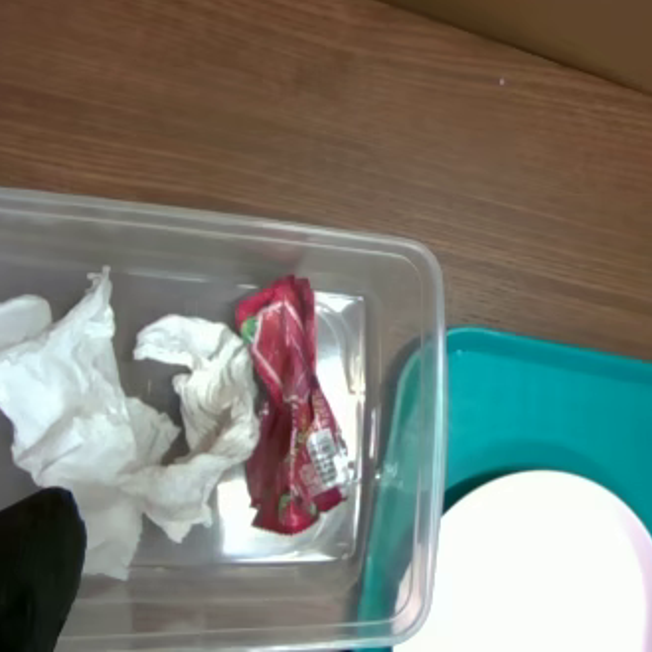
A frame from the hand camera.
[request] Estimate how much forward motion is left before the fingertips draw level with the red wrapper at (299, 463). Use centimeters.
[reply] Still 19.9 cm.
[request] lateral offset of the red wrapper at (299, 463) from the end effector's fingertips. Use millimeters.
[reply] About 50 mm to the left, I think.
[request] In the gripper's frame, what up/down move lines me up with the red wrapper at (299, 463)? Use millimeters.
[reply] It's 159 mm down.
